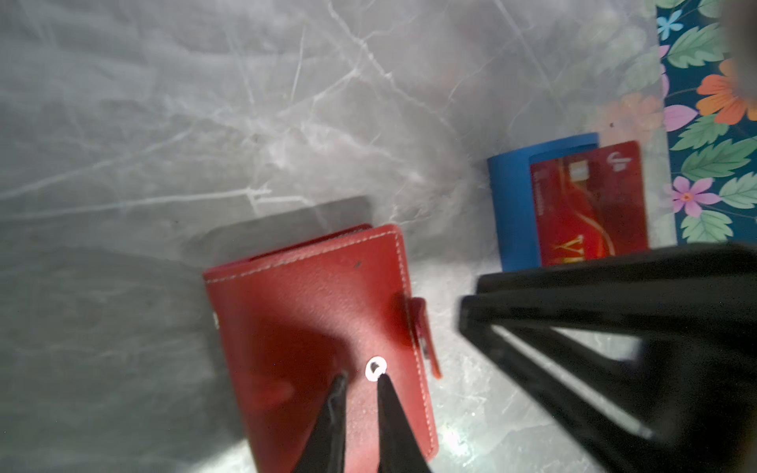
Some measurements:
the red credit card near <587, 186> left-right relation to gripper	right
the red card holder near <311, 304> left or right of hand	left
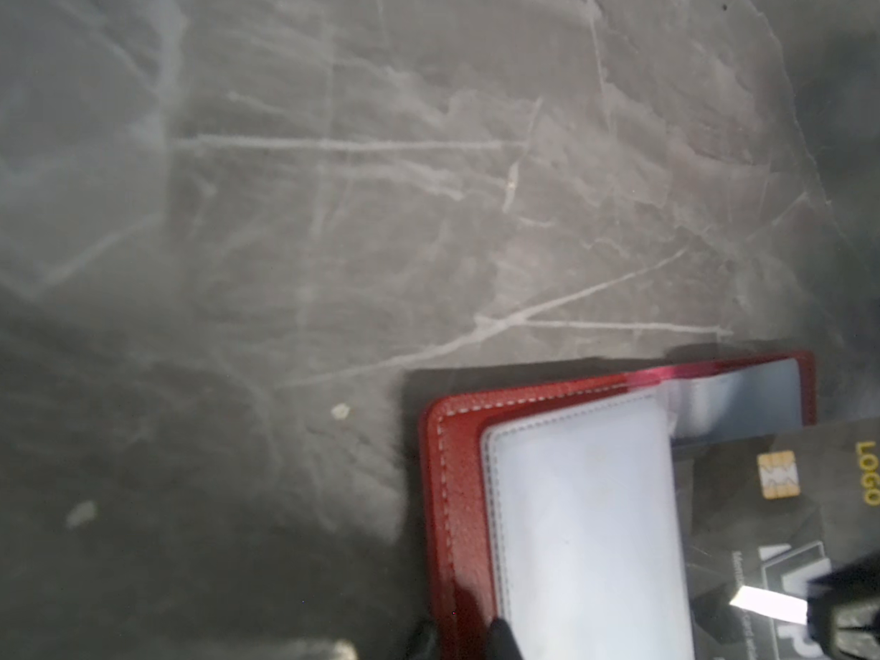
the black credit card near <800, 501> left-right relation to gripper	right
